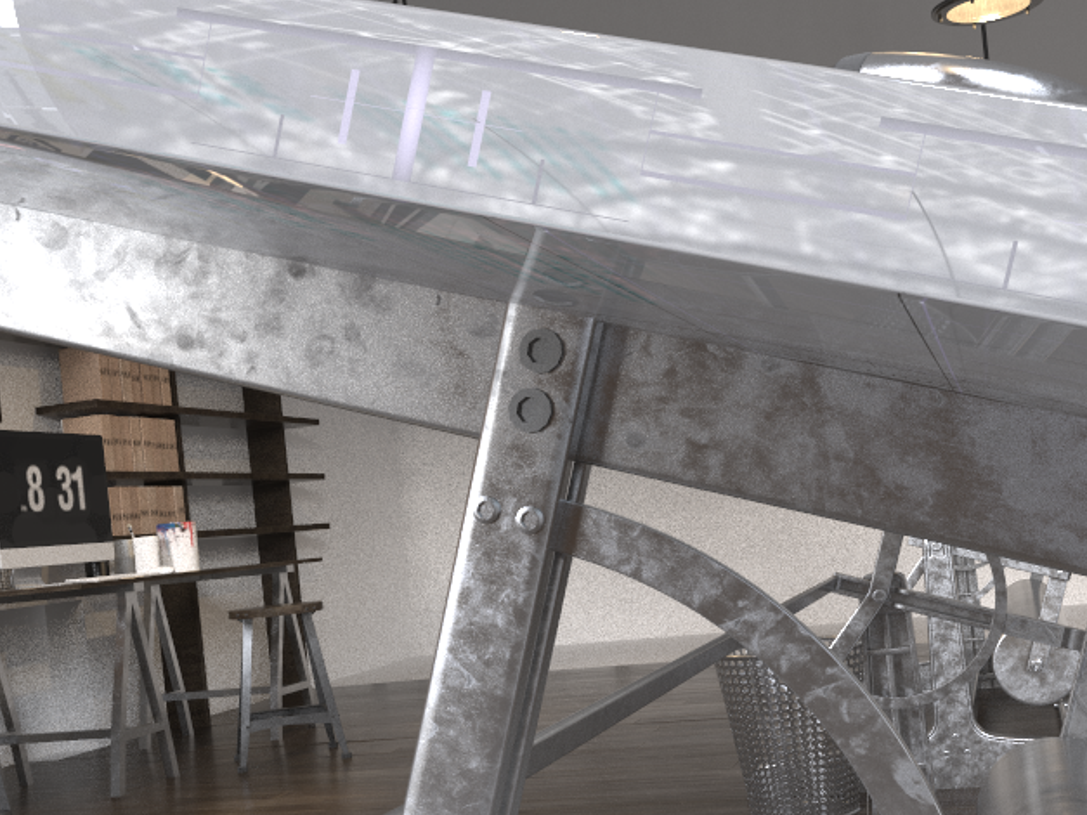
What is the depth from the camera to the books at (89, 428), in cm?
590.0
